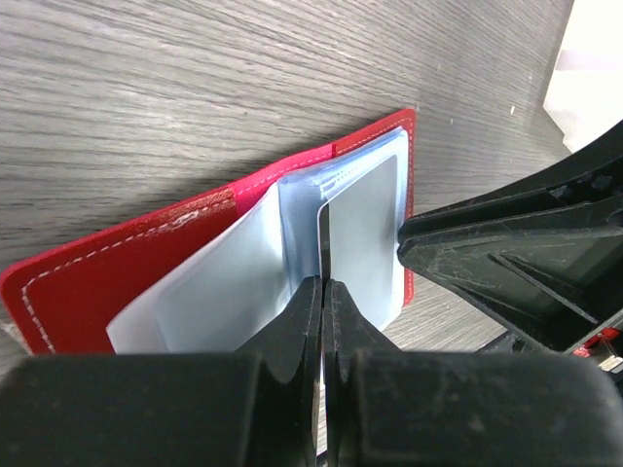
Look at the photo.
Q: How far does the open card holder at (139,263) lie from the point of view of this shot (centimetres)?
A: about 11.3 centimetres
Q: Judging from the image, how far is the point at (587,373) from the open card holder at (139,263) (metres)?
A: about 0.106 metres
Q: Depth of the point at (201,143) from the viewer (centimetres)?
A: about 12.0 centimetres
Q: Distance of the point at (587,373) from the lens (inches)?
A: about 1.3 inches
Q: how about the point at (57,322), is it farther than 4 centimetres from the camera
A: yep
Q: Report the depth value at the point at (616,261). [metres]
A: about 0.156 metres
